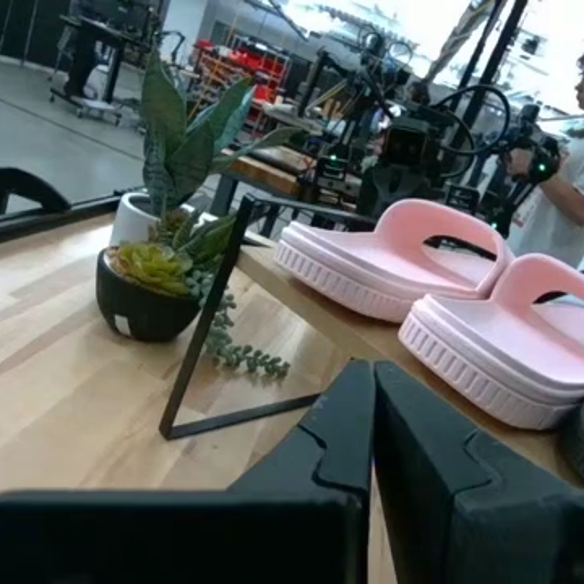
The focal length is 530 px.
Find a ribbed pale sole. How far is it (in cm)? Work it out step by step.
Position in the image: (529, 414)
Edges: (399, 335), (559, 421)
Apparent span = sqrt((559 - 399)^2 + (421 - 335)^2) = 182 px
Real span ≈ 8.0 cm
Depth = focal length * real span / apparent span = 530 * 8.0 / 182 = 23.3 cm
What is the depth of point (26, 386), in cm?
36.7
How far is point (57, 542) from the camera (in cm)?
3.4
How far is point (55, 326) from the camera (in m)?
0.446
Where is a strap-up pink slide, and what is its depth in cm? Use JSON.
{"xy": [373, 268], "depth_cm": 27.5}
